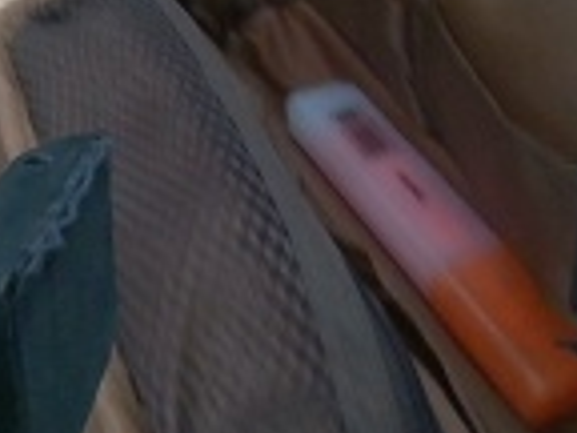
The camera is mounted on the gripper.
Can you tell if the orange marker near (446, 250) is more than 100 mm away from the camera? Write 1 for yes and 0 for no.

1

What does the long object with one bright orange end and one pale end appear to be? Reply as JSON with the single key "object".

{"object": "marker"}

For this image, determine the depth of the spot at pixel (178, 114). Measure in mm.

215

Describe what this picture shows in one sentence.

A blurry close-up shows what looks like an orange and whitish-pink marker lying on brown material beside a strip of dark mesh, with a dark teal, rough-edged piece at the left.

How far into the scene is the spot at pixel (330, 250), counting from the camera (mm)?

189

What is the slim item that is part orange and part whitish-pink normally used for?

Writing or highlighting

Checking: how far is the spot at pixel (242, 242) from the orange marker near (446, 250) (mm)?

56

